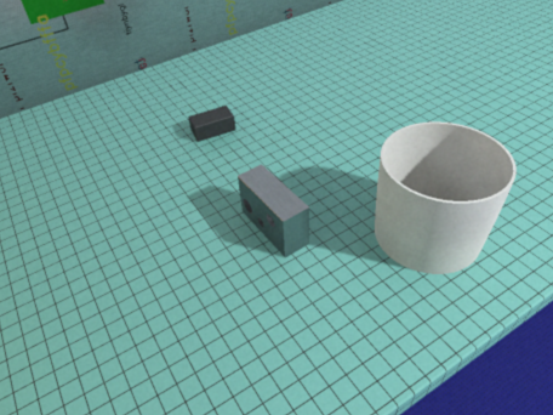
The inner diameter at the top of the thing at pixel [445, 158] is 12.6 centimetres.
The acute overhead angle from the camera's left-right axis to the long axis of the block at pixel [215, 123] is 25 deg.
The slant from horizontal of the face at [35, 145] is 0 deg.
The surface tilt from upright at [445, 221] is 2 deg.
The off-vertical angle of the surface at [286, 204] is 90 deg.
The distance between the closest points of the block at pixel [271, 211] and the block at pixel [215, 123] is 16.8 centimetres.
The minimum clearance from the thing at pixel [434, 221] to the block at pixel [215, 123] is 27.2 centimetres.
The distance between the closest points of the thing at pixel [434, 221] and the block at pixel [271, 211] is 7.8 centimetres.
